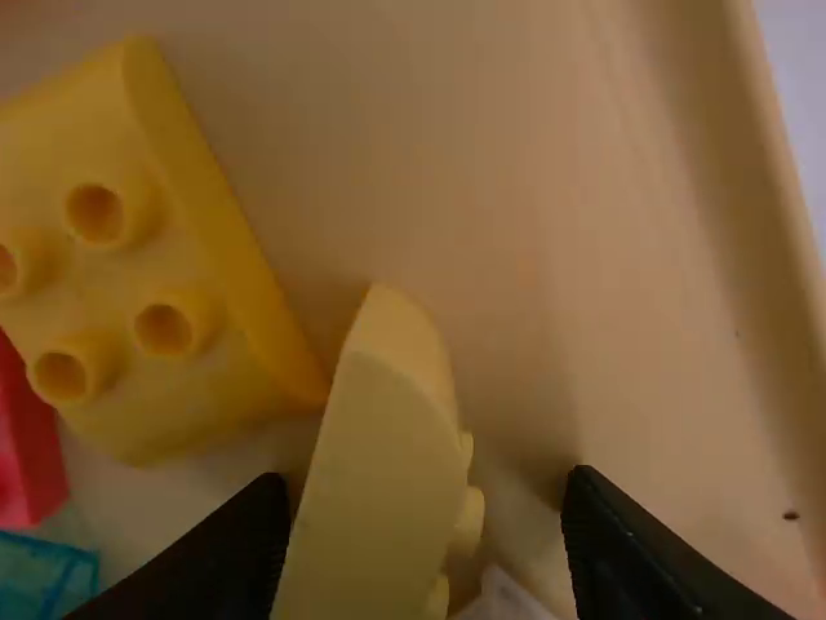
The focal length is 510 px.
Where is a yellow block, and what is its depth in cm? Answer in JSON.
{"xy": [150, 323], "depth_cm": 6.9}
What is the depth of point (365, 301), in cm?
8.0
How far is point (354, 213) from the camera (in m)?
0.081
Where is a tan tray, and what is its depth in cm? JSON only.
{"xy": [565, 171], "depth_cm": 7.7}
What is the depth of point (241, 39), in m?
0.074
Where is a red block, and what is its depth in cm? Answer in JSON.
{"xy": [32, 474], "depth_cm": 9.0}
